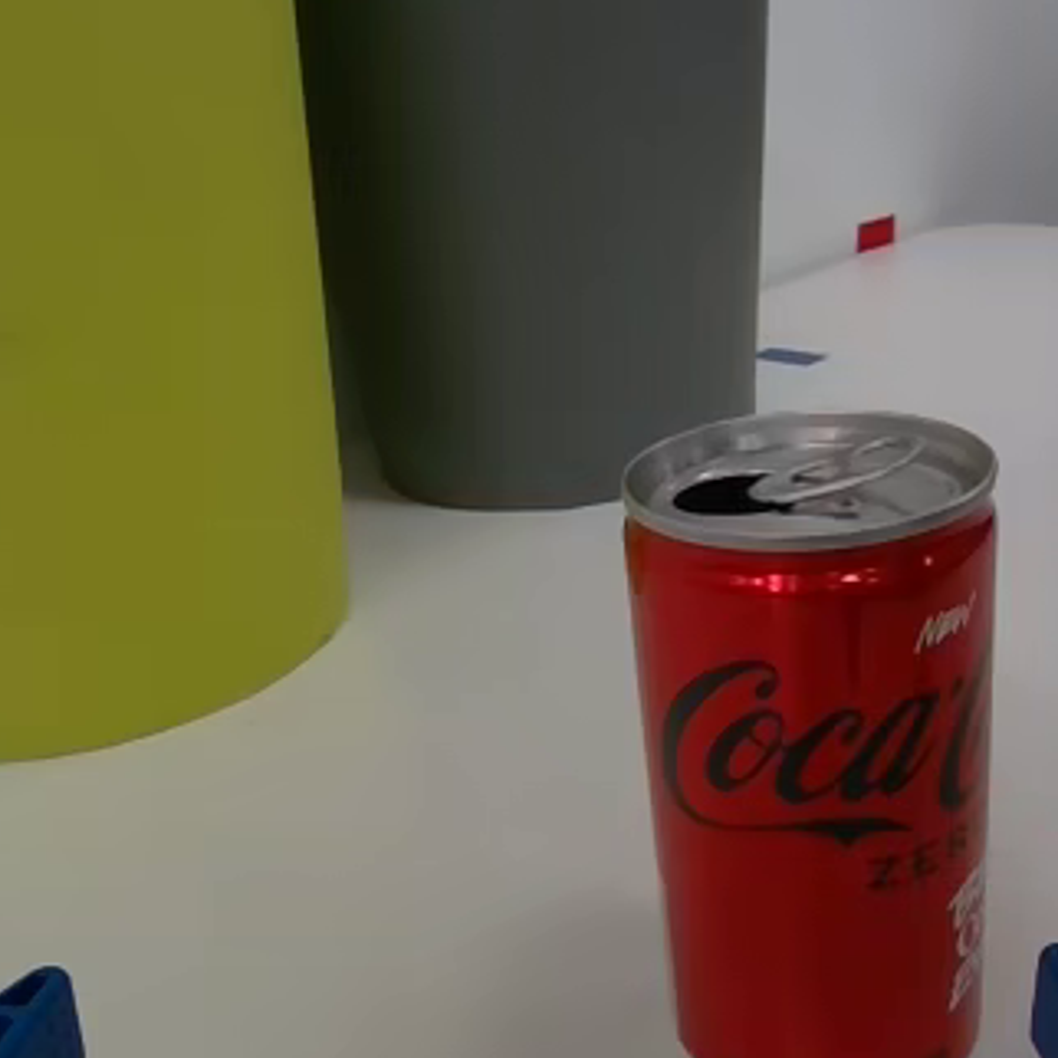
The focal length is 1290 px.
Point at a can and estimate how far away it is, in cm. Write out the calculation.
Position in the image: (813, 786)
Opposite edges: (648, 765), (987, 765)
Apparent size = 987 - 648 = 339 px
Actual size ≈ 4.9 cm
Distance = focal length · actual size / apparent size = 1290 · 4.9 / 339 = 18.6 cm
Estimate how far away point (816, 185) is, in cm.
79.8
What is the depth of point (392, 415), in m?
0.490
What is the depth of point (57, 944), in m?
0.273
